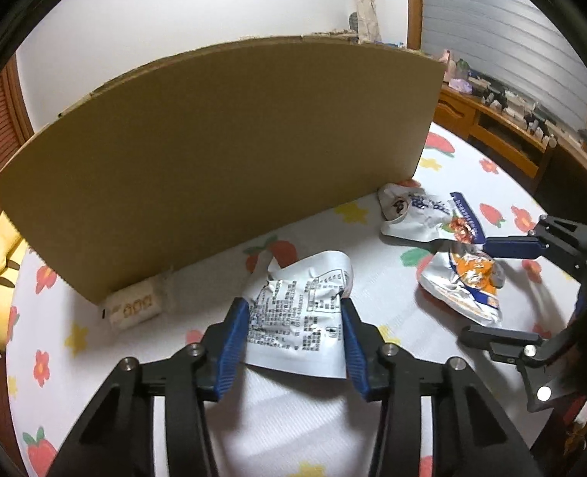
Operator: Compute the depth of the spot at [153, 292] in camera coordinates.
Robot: approximately 0.12 m
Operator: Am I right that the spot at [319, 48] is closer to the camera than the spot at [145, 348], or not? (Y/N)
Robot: Y
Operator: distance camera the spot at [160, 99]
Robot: approximately 0.07 m
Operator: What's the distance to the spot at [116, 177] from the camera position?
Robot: approximately 0.08 m
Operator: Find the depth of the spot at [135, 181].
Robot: approximately 0.09 m
